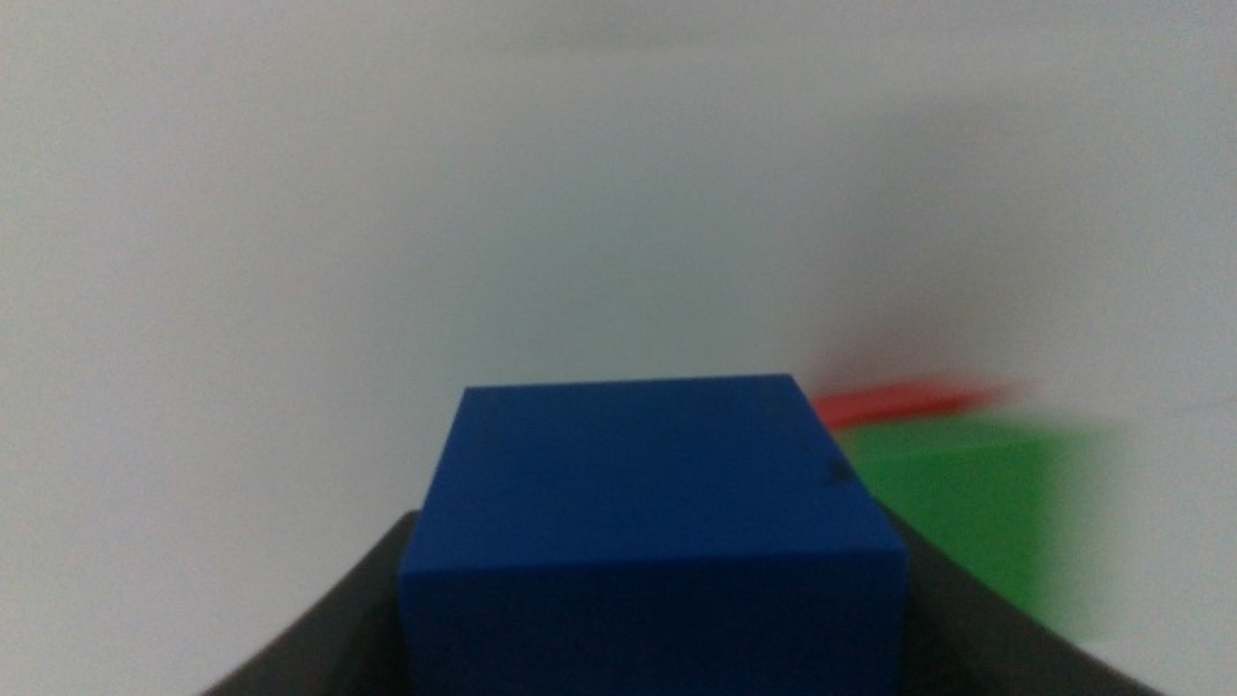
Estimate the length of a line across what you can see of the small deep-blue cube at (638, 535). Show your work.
Actual size ≈ 5.5 cm
Opposite edges: (414, 535), (893, 535)
Apparent size = 893 − 414 = 479 px
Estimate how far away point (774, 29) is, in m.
0.290
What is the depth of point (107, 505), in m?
0.284
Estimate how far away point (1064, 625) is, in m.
0.311
